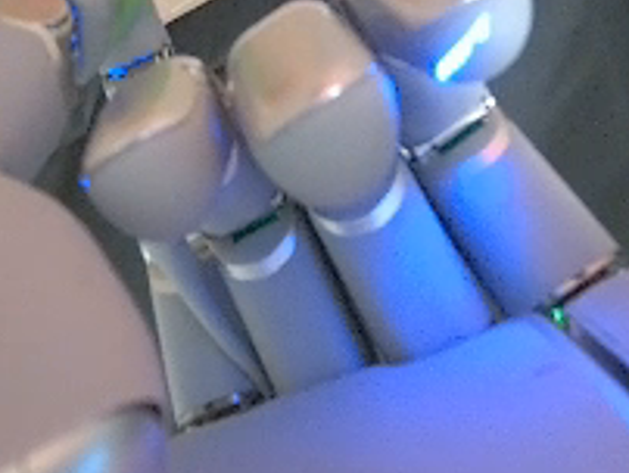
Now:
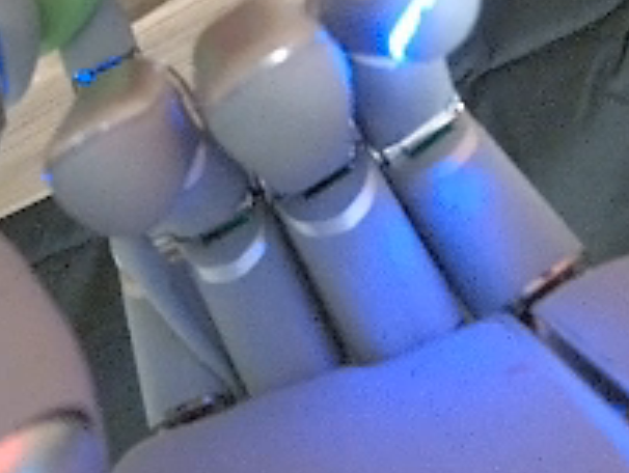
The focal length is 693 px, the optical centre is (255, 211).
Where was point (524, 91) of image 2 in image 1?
out of view
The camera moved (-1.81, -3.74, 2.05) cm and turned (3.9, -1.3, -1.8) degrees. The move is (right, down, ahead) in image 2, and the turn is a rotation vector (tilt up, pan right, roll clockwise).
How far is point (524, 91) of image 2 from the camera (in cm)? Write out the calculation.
Same point in image 1: out of view, so can't triangulate
Estimated depth ≈ 47.3 cm
